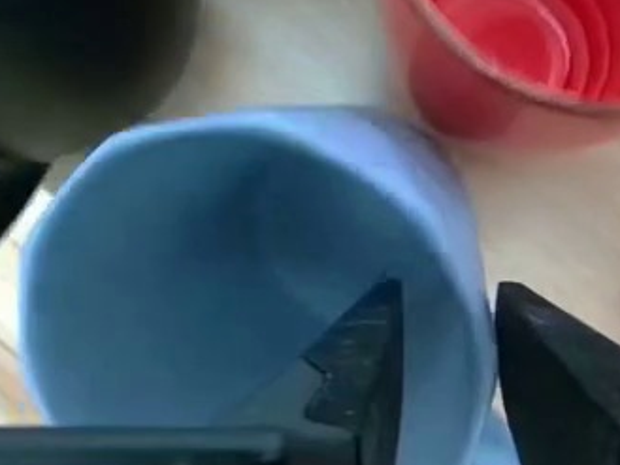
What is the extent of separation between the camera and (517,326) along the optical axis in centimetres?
8.6

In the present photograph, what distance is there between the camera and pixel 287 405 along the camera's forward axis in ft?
0.213

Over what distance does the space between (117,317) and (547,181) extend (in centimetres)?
19.3

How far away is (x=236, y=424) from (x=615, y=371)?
0.042 metres

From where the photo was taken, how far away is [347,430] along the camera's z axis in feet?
0.196

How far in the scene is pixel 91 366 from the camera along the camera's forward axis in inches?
4.35

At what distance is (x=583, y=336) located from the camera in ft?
0.251

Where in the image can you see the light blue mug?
(227, 285)

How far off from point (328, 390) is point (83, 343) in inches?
2.30

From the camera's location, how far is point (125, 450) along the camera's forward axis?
0.036 metres

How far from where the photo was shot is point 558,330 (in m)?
0.079

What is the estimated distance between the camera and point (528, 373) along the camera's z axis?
3.23 inches

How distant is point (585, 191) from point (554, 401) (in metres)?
0.199

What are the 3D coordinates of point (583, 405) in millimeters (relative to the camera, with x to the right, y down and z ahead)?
(30, 19, 65)

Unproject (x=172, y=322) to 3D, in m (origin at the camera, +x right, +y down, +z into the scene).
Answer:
(-0.027, 0.018, 0.129)
